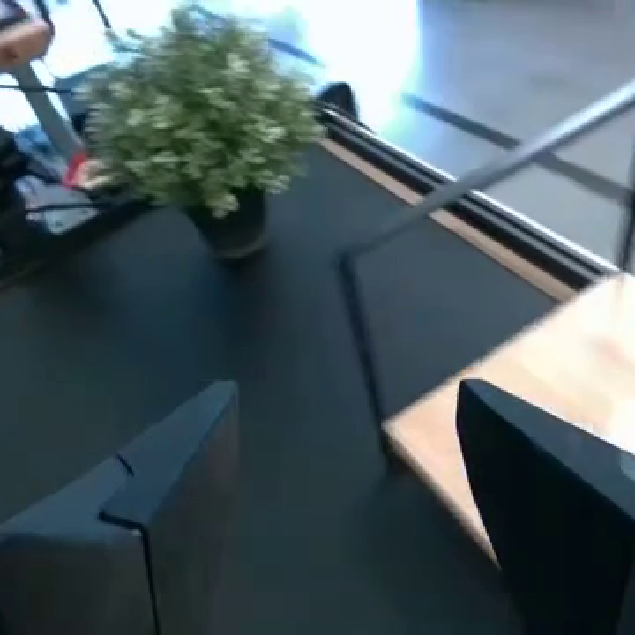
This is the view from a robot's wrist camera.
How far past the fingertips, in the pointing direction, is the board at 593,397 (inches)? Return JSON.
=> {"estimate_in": 7.4}
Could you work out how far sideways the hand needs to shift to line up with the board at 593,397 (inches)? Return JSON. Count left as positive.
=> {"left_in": -5.8}
